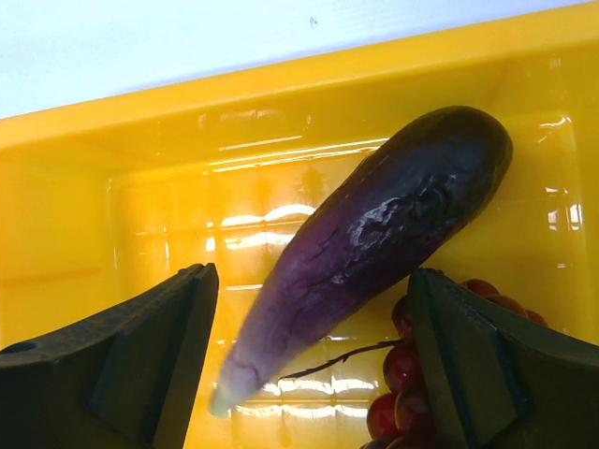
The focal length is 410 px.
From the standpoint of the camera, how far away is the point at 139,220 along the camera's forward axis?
21.2 cm

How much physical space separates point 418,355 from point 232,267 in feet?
0.323

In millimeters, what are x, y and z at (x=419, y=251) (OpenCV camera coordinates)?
(37, 8, 124)

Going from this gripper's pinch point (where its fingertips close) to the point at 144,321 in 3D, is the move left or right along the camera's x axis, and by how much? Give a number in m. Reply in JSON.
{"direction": "left", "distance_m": 0.040}

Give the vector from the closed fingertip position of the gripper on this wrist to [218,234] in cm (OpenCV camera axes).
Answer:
(-4.4, -1.3, 5.0)

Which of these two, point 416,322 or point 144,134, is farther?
point 144,134

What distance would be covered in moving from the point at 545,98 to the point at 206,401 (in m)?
0.200

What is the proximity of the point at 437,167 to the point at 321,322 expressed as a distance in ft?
0.199

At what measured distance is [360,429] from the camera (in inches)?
7.07

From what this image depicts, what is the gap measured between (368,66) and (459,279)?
0.096m

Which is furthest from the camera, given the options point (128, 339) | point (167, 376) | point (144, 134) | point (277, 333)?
point (144, 134)

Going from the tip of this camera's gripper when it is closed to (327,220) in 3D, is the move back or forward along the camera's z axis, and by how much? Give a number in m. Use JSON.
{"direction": "back", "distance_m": 0.021}

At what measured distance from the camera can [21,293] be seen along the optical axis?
0.548ft

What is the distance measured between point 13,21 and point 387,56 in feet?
0.759

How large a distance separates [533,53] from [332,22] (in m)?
0.099

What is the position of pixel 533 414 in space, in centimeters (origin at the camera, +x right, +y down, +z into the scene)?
(3.9, 3.2, 6.6)

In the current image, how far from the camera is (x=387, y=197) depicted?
0.121 m

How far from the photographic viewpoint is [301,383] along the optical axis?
18.8 cm

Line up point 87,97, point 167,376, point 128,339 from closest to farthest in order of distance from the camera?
point 128,339, point 167,376, point 87,97

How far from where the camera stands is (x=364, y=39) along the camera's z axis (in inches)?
7.10

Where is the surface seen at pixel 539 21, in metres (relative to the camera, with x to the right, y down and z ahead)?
(0.068, -0.057, 0.110)

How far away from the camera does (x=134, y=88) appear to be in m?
0.215

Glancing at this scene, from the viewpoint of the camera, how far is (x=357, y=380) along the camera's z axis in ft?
0.591

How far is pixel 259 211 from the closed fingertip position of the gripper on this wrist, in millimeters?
55

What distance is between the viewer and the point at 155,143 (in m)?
0.171

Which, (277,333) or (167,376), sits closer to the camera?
(167,376)
